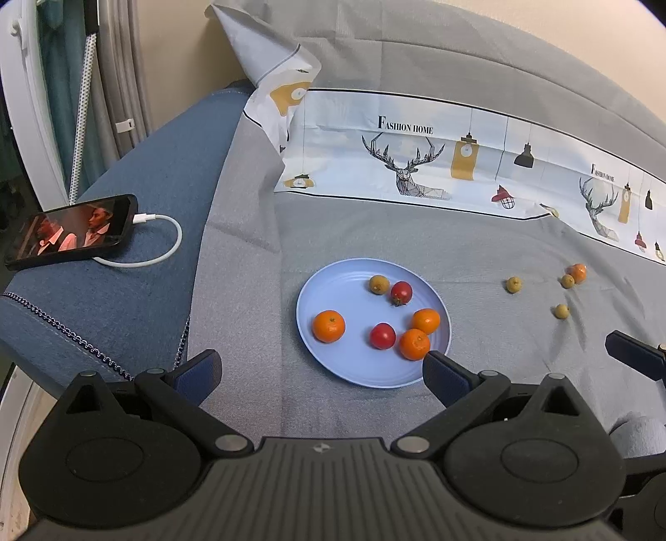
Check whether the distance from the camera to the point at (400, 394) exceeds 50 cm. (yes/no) No
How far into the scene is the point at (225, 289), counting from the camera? ~32.2 cm
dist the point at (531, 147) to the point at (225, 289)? ~73.0 cm
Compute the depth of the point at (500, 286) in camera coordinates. ~44.5 cm
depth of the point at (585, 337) ~36.9 cm
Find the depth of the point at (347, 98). ~57.4 cm
